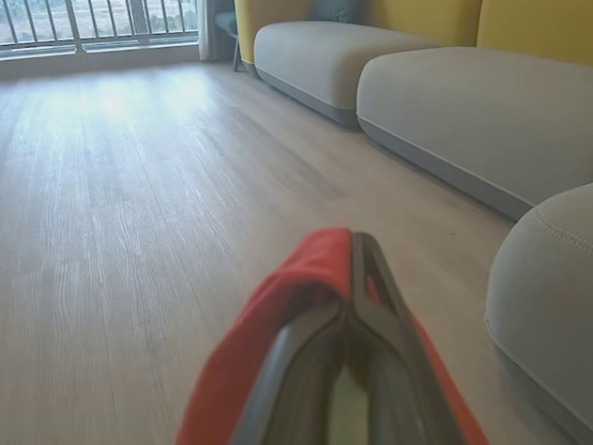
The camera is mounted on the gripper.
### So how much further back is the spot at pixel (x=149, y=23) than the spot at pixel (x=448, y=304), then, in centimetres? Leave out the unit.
261

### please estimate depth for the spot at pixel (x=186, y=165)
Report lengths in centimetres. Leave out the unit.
173

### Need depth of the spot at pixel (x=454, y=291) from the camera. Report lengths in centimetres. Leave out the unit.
99

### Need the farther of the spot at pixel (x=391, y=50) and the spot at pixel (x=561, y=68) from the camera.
spot at pixel (x=391, y=50)

